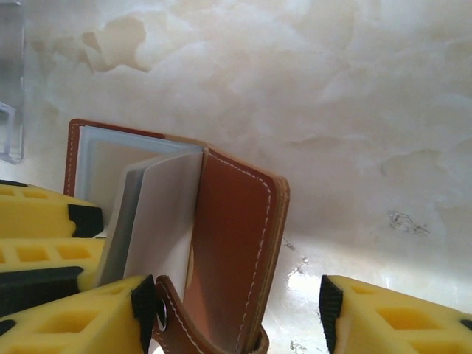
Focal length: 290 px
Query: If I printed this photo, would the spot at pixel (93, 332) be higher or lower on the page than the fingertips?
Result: lower
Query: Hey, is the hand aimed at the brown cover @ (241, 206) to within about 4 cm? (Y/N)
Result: Y
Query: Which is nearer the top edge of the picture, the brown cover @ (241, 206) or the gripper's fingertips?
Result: the brown cover @ (241, 206)
